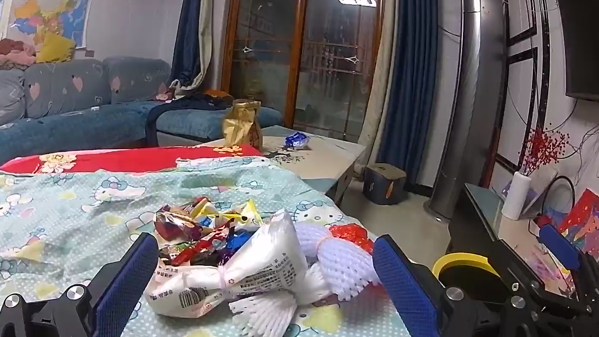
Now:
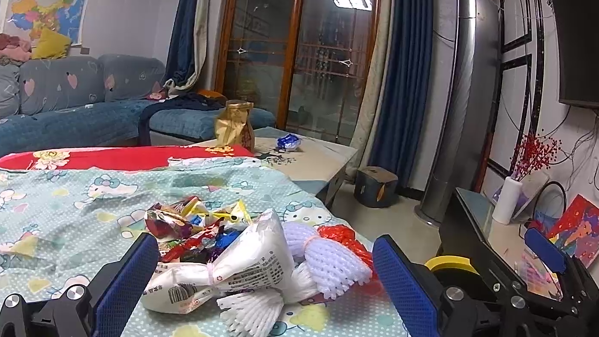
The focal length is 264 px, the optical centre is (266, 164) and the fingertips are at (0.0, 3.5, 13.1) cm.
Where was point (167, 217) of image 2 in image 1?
[177, 219]
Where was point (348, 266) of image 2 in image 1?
[363, 266]
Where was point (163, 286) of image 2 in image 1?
[173, 290]
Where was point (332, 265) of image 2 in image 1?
[346, 265]
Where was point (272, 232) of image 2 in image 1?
[285, 234]
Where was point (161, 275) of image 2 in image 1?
[171, 279]
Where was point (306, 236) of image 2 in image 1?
[318, 236]
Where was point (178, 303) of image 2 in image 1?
[189, 307]
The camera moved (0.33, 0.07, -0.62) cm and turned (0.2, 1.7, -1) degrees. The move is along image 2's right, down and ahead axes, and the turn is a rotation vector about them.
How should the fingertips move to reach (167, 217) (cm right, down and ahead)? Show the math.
Match in image 1: (177, 219)
Lens distortion: small
Corrected for the turn = (177, 219) rotated by (-0.2, -1.7, 1) degrees = (167, 219)
Disparity in y = 219 - 217 = 2 px, too small to triangulate
Depth by eye: about 33.4 cm
Right of the camera: about -13.4 cm
Down from the camera: about 7.2 cm
Offset = (right, down, depth) - fingertips = (-13.4, 7.2, 33.4) - (0.0, 3.5, 13.1) = (-13.4, 3.7, 20.3) cm
Between the fingers? no
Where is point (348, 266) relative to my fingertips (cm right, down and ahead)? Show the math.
Match in image 1: (363, 266)
Lens distortion: too large to triangulate
Depth by eye: about 23.6 cm
Right of the camera: about 8.1 cm
Down from the camera: about 10.0 cm
Offset = (right, down, depth) - fingertips = (8.1, 10.0, 23.6) - (0.0, 3.5, 13.1) = (8.1, 6.5, 10.5) cm
Between the fingers? no
